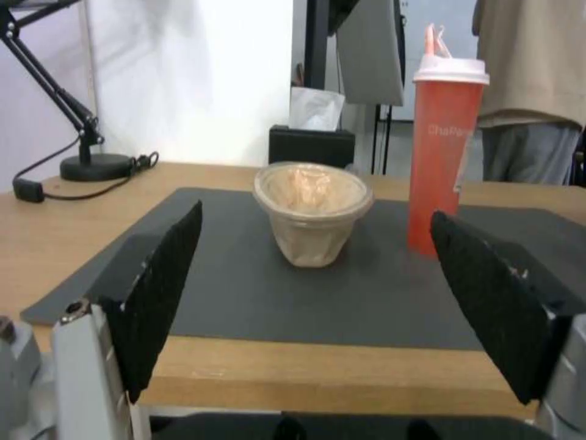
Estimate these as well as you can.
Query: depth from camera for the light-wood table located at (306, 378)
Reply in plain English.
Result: Somewhere near 22.4 cm.
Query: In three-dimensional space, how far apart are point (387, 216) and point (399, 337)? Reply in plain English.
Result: Approximately 29.1 cm.
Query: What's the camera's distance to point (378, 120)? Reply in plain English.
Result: Point (378, 120) sits about 266.8 cm away.
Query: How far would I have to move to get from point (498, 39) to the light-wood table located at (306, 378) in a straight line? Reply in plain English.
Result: They're about 122.4 cm apart.
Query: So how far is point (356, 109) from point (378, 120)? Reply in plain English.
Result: Looks like 31.0 cm.
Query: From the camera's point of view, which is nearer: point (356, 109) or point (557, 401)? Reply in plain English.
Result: That's point (557, 401).
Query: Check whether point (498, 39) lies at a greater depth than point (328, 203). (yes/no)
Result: Yes.
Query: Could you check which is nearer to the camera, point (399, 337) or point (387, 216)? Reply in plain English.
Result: Point (399, 337) is in front.
